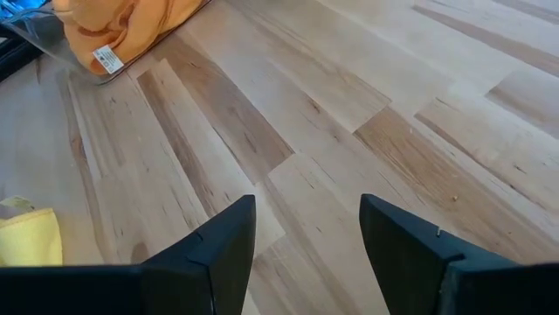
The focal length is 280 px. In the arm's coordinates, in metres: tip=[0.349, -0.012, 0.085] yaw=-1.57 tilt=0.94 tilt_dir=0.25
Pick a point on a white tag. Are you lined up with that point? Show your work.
White tag: at (103, 53)
Where the gripper would land if it went straight down: (347, 258)
Gap right in the picture: about -0.263 m
Gap up in the picture: about 0.245 m
Picture right, in the arm's axes = (cos(yaw), sin(yaw)) = (cos(-1.57), sin(-1.57)) = (0.001, -1.000)
Picture up, in the arm's axes = (-sin(yaw), cos(yaw)) = (1.000, 0.001)
Move = gap right * picture right + gap up * picture up = -0.263 * (0.001, -1.000) + 0.245 * (1.000, 0.001) = (0.245, 0.263) m
Target = tip + move = (0.349, -0.012) + (0.245, 0.263) = (0.594, 0.251) m
Distance to move = sqrt(0.245^2 + 0.263^2) = 0.359 m
Lined up (within 0.02 m)? 0.359 >= 0.02, so no
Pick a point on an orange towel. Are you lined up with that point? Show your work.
Orange towel: at (123, 24)
Where the gripper would land if it went straight down: (347, 258)
Gap right in the picture: about -0.233 m
Gap up in the picture: about 0.274 m
Picture right, in the arm's axes = (cos(yaw), sin(yaw)) = (cos(-1.57), sin(-1.57)) = (0.001, -1.000)
Picture up, in the arm's axes = (-sin(yaw), cos(yaw)) = (1.000, 0.001)
Move = gap right * picture right + gap up * picture up = -0.233 * (0.001, -1.000) + 0.274 * (1.000, 0.001) = (0.274, 0.233) m
Target = tip + move = (0.349, -0.012) + (0.274, 0.233) = (0.623, 0.221) m
Distance to move = sqrt(0.274^2 + 0.233^2) = 0.360 m
Lined up (within 0.02 m)? 0.360 >= 0.02, so no
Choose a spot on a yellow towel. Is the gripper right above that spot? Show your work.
Yellow towel: at (30, 231)
Where the gripper would land if it went straight down: (347, 258)
Gap right in the picture: about -0.249 m
Gap up in the picture: about 0.026 m
Picture right, in the arm's axes = (cos(yaw), sin(yaw)) = (cos(-1.57), sin(-1.57)) = (0.001, -1.000)
Picture up, in the arm's axes = (-sin(yaw), cos(yaw)) = (1.000, 0.001)
Move = gap right * picture right + gap up * picture up = -0.249 * (0.001, -1.000) + 0.026 * (1.000, 0.001) = (0.026, 0.249) m
Target = tip + move = (0.349, -0.012) + (0.026, 0.249) = (0.375, 0.237) m
Distance to move = sqrt(0.026^2 + 0.249^2) = 0.250 m
Lined up (within 0.02 m)? 0.250 >= 0.02, so no
